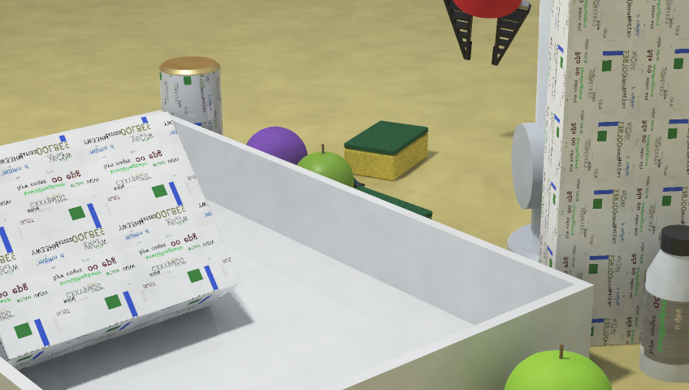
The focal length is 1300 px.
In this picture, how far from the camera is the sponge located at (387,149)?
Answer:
140.0 centimeters
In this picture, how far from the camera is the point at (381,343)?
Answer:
104.4 centimeters
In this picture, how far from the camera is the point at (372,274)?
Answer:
116.5 centimeters
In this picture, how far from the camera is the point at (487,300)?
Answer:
105.4 centimeters
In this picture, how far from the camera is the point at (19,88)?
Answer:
176.3 centimeters
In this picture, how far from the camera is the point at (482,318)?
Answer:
106.5 centimeters
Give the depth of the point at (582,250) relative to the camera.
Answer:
101.3 centimeters
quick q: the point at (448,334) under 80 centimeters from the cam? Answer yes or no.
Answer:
No
